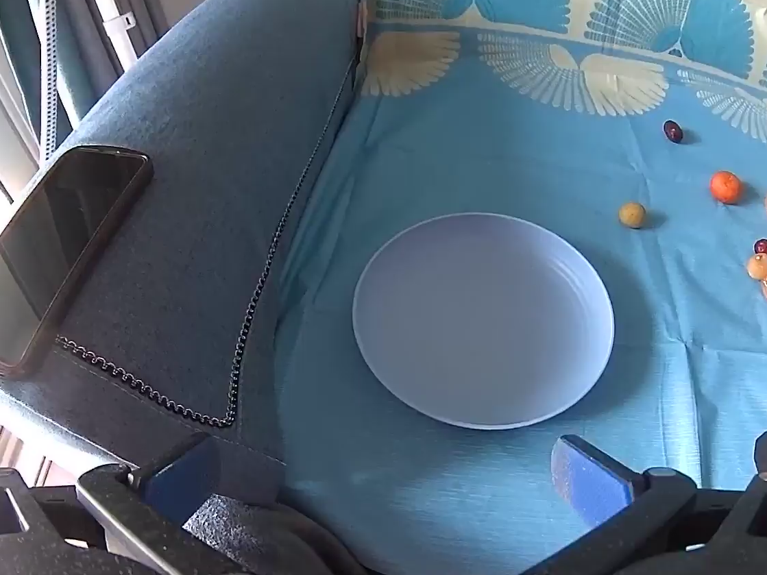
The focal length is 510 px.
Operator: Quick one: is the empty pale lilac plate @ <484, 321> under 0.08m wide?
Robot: nope
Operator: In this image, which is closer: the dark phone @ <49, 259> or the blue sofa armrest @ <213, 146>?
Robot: dark phone
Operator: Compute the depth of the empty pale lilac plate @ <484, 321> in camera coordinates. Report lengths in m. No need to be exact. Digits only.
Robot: 0.39
